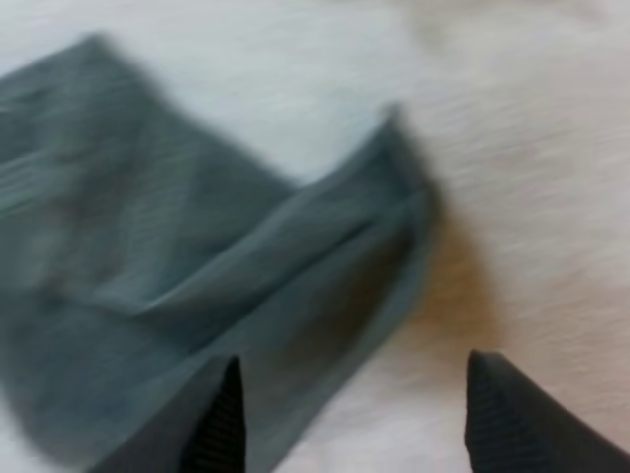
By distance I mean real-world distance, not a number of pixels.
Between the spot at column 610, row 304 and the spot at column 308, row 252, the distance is 0.17 m.
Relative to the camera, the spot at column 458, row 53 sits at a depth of 0.34 m.
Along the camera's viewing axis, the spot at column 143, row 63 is 0.33 m out.
